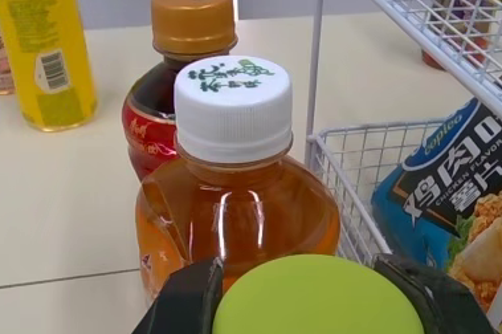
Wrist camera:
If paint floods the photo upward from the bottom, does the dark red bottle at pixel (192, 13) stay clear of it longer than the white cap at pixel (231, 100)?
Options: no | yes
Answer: yes
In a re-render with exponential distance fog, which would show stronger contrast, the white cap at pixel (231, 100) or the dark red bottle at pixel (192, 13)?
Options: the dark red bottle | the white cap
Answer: the white cap
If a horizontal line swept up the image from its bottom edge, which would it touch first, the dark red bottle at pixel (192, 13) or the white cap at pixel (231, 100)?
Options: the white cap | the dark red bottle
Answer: the white cap
